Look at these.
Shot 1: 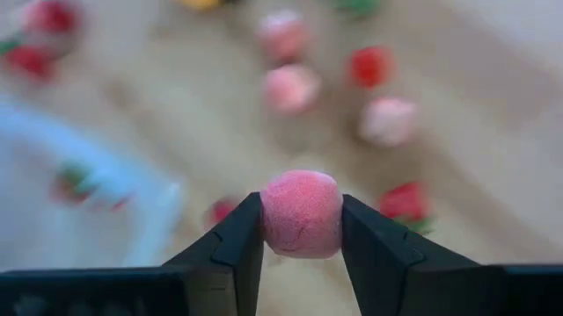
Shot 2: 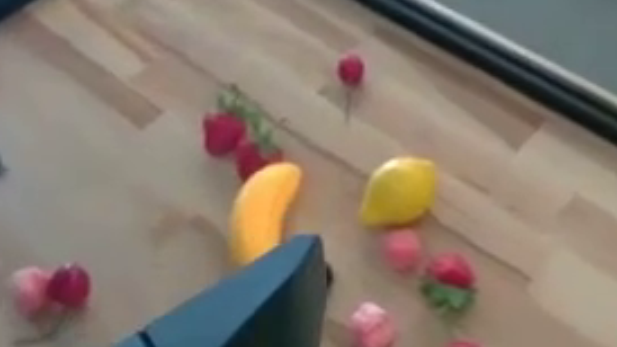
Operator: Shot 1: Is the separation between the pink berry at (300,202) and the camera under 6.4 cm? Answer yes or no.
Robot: no
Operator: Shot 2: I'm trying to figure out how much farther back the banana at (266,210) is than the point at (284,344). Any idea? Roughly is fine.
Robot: 42 cm
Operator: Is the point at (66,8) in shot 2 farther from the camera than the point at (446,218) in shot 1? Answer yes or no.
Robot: yes
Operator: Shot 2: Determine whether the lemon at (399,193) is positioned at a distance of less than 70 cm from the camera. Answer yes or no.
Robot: yes
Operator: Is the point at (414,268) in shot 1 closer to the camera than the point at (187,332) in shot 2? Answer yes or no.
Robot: yes
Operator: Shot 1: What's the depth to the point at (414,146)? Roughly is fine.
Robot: 19 cm
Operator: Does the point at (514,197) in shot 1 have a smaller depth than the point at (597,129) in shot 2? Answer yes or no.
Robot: yes
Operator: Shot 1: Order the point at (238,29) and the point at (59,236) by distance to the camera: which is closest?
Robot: the point at (238,29)
